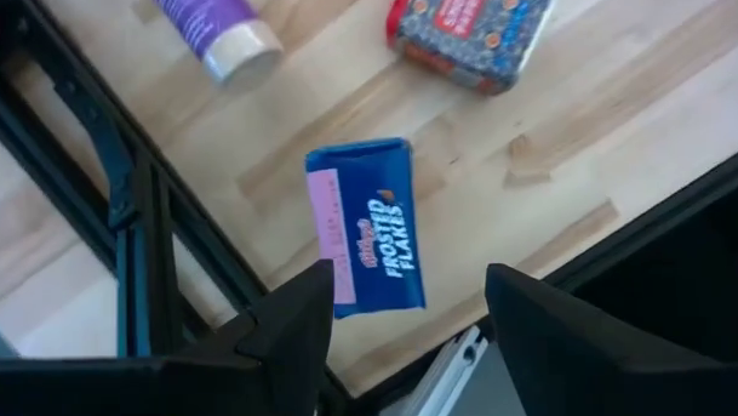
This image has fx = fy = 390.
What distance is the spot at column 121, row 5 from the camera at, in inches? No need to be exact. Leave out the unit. 10
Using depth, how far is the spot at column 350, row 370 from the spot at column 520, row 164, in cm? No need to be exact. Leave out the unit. 20
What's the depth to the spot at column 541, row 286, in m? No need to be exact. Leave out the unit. 0.09
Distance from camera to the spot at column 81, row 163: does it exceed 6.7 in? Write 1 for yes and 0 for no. 1
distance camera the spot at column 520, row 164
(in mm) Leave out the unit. 271
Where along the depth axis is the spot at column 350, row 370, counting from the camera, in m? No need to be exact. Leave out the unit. 0.30
